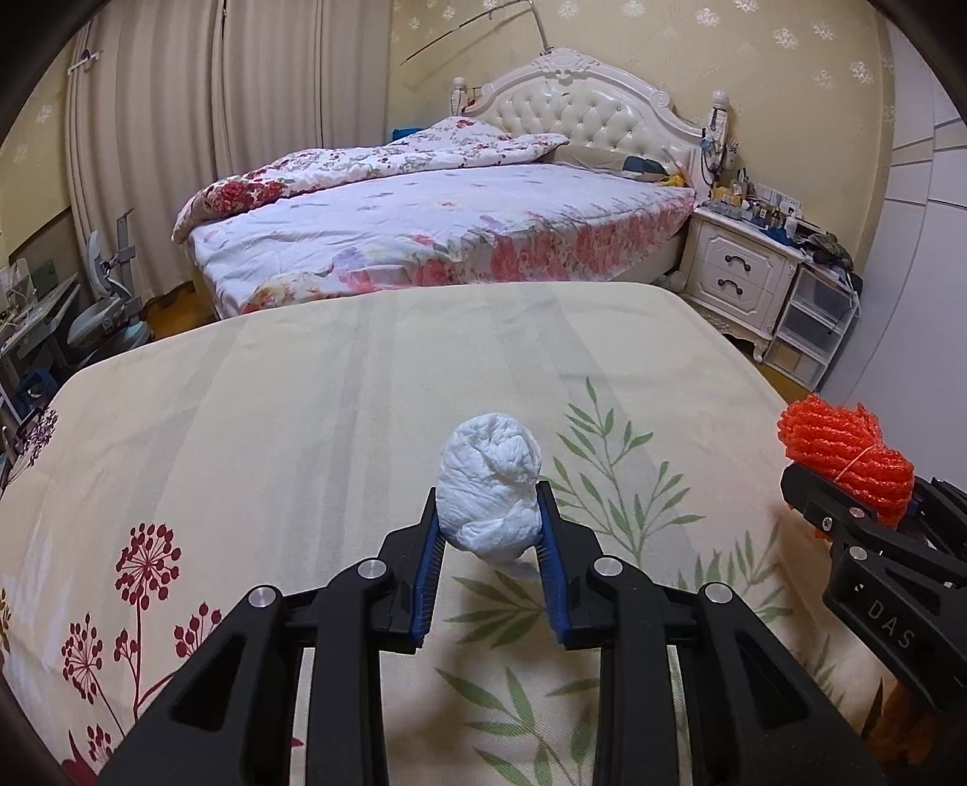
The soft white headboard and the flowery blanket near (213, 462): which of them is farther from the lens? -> The more distant is the soft white headboard.
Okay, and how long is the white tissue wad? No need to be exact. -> Looks like 0.04 meters.
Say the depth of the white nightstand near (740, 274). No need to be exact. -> I'd estimate 1.25 meters.
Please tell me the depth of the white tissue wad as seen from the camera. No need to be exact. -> It's roughly 0.09 meters from the lens.
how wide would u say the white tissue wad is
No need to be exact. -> Something like 0.03 meters.
